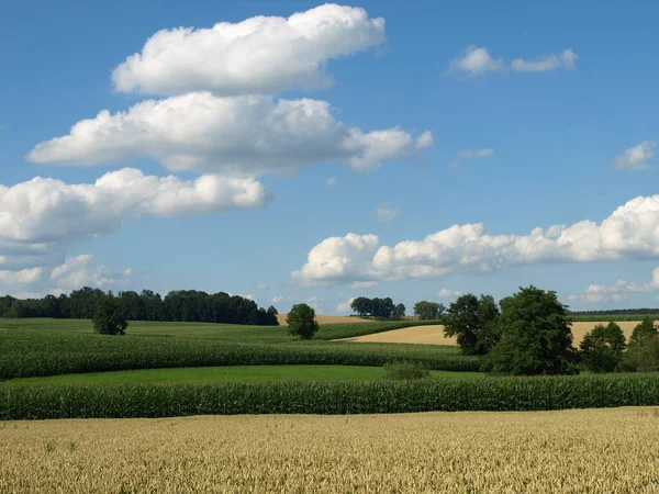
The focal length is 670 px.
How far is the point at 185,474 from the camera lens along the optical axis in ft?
39.2

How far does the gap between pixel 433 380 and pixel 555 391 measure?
7.56 metres

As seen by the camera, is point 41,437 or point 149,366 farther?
point 149,366

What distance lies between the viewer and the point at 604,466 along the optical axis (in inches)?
493

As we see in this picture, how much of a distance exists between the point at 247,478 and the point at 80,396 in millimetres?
30511

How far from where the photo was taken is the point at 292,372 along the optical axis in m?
57.3

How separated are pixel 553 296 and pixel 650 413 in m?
24.4

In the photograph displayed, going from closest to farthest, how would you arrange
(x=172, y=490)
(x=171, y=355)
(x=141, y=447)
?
1. (x=172, y=490)
2. (x=141, y=447)
3. (x=171, y=355)

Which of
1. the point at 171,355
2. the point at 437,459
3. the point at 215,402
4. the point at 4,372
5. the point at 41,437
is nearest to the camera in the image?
the point at 437,459

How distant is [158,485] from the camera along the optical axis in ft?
35.8

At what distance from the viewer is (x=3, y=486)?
11188 millimetres

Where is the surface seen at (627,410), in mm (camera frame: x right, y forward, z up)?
(15895, 35594, -8694)

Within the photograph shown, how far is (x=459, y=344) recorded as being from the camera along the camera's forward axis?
78.2m

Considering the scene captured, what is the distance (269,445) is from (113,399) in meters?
24.4

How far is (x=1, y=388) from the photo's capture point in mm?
39844

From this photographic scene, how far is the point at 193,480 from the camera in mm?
11312

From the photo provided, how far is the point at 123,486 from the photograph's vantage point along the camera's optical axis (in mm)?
11117

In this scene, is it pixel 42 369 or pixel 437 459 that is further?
pixel 42 369

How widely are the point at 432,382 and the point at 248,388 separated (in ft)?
36.2

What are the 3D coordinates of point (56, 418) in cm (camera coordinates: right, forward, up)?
(-1577, 3859, -993)

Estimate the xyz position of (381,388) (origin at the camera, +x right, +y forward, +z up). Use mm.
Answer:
(3101, 39688, -8388)

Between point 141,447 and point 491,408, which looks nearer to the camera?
point 141,447

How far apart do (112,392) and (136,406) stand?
168 cm
